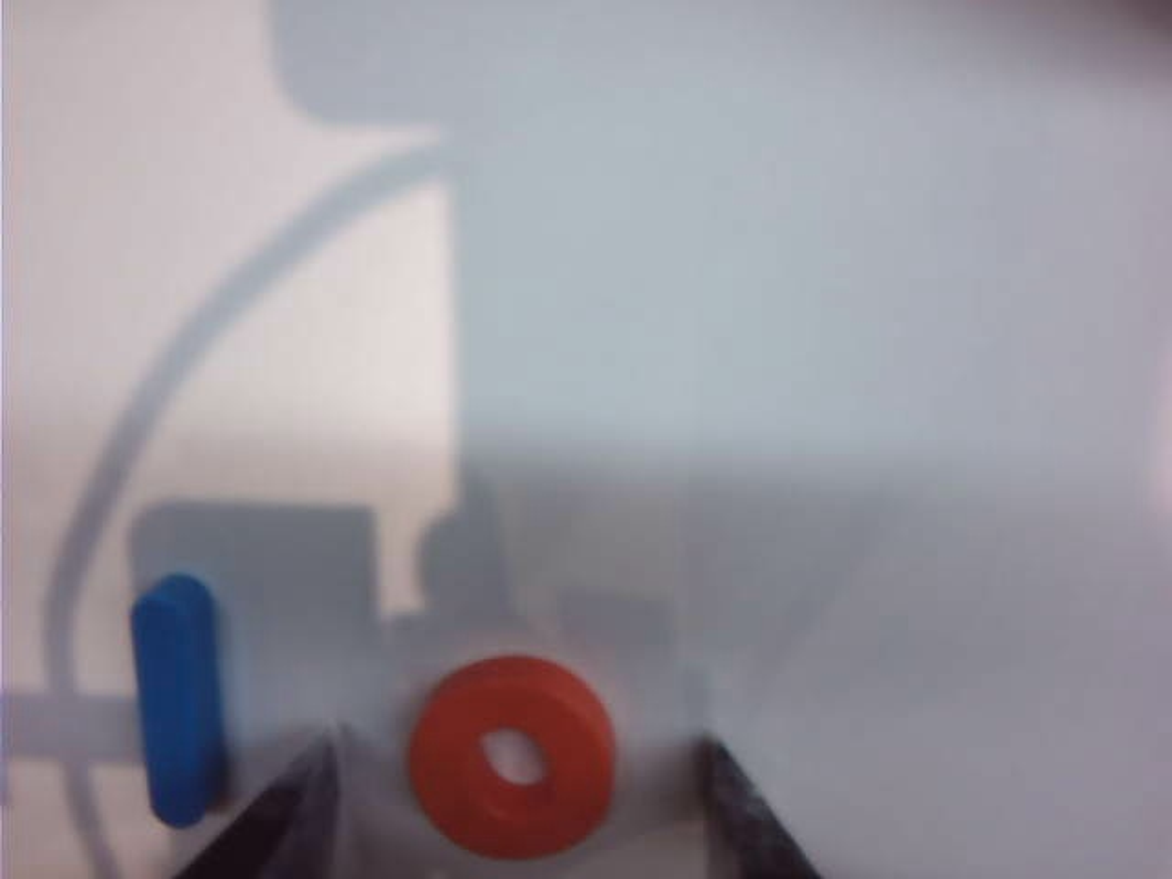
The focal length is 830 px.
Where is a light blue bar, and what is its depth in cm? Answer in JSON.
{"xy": [180, 696], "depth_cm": 9.9}
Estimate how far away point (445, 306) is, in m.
0.090
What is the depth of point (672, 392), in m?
0.092
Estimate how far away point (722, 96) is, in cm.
8.3
